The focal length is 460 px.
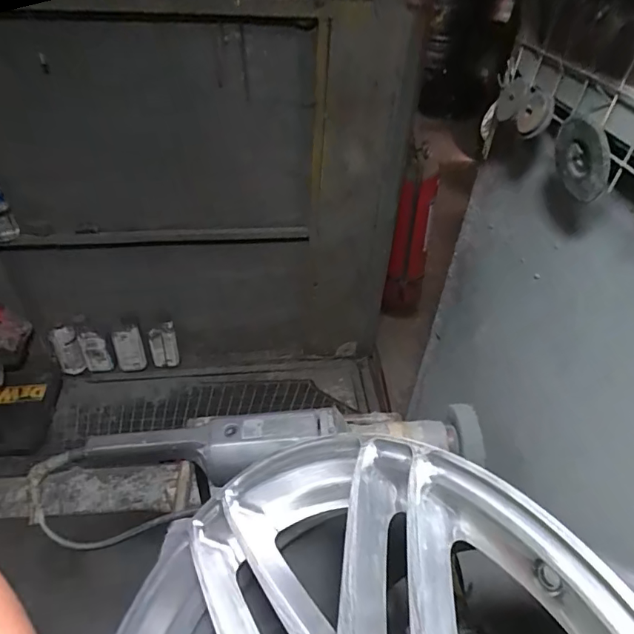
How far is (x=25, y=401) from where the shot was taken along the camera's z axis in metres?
1.399

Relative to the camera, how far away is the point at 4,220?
1197mm

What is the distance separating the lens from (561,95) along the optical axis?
21.08 inches

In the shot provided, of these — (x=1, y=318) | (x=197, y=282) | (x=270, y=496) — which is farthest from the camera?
(x=197, y=282)

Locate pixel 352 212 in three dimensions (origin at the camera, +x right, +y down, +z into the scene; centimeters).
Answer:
(10.3, -30.6, 135.4)

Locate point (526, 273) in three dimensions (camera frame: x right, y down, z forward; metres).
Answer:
(0.301, -0.062, 0.664)

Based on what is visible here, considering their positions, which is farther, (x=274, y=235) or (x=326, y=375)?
(x=326, y=375)

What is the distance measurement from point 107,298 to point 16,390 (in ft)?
1.278

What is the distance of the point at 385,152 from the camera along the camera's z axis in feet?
3.977

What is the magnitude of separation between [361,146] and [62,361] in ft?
3.652

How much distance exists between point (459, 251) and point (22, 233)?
3.677 feet

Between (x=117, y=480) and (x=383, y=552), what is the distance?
1.203 metres

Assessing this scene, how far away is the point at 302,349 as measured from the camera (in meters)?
1.694

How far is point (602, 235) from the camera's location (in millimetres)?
537

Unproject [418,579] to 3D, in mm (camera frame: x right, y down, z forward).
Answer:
(62, 159, 281)

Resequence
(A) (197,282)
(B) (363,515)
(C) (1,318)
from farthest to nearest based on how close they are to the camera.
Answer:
(A) (197,282), (C) (1,318), (B) (363,515)

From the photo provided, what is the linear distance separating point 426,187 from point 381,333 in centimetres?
80.7

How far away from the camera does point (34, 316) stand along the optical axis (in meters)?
1.373

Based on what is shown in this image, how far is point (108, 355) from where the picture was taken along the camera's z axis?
1500 millimetres

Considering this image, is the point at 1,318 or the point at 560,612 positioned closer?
the point at 560,612

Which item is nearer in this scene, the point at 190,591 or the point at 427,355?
the point at 190,591

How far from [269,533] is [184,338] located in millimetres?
1256

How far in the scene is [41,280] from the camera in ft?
4.388
